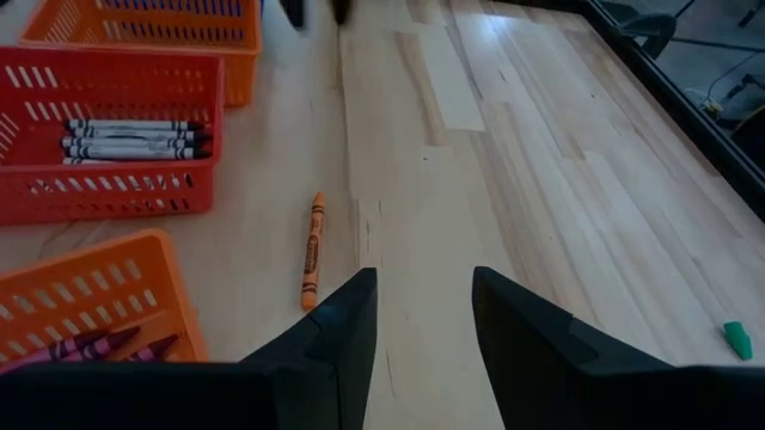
How much should the claw move across and up or down to aim at the purple crayon located at (155, 351) in cm?
=> left: 12.7, down: 7.7
Which way and how far, horizontally and vertically, to line the fingers up with the red basket located at (67, 84) in cm?
=> left: 22.5, up: 4.8
Depth to the orange basket located at (193, 25), please. [cm] Digits only.
=> 34.8
How far should I advance the hand so its fingertips are level with the red basket located at (67, 84) in cm? Digits only.
=> 17.8
Sideways distance, fingertips to the orange basket located at (193, 25) in cm?
=> left: 18.5
find the forward offset of the purple crayon located at (155, 351) from the fingertips along the gripper's axis
[cm] Digits only.
=> 6.3
